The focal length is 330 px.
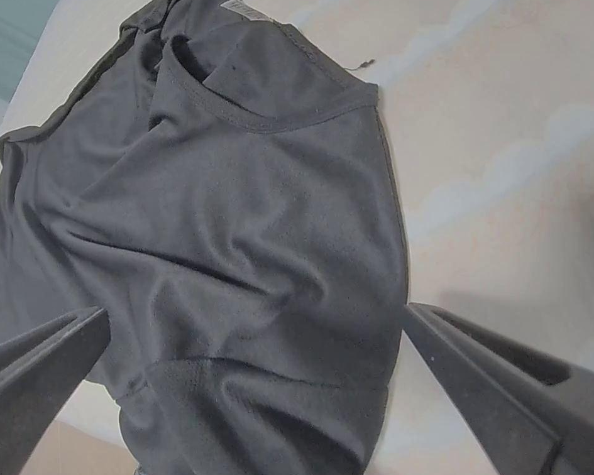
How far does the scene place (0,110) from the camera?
170.5cm

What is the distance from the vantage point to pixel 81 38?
46.0 cm

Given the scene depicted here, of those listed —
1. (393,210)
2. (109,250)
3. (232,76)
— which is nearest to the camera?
(393,210)

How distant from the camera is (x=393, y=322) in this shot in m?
0.129

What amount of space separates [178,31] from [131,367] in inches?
11.56

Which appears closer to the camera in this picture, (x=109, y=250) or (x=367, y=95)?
(x=367, y=95)

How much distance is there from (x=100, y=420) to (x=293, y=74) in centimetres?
28.3

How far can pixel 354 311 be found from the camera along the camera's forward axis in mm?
135

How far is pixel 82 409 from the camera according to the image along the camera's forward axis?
0.229 metres

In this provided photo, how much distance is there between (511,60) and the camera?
0.119 metres

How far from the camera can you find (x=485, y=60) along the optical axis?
0.126 meters

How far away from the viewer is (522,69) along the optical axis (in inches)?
4.59

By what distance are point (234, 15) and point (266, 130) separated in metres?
0.121

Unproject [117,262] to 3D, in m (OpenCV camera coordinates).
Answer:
(-0.124, 0.023, 0.212)

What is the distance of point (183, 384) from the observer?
14.8 centimetres

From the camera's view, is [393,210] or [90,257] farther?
[90,257]

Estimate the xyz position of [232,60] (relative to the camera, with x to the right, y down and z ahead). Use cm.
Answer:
(-4.1, -11.4, 18.8)

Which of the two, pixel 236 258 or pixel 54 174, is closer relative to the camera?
pixel 236 258

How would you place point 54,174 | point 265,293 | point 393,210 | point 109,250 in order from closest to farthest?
1. point 393,210
2. point 265,293
3. point 109,250
4. point 54,174

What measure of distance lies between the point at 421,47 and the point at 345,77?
43mm

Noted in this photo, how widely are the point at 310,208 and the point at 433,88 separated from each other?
8.1cm

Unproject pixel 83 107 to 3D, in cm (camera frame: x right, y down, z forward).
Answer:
(-27.3, -15.5, 33.6)

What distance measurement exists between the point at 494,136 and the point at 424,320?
0.083 meters
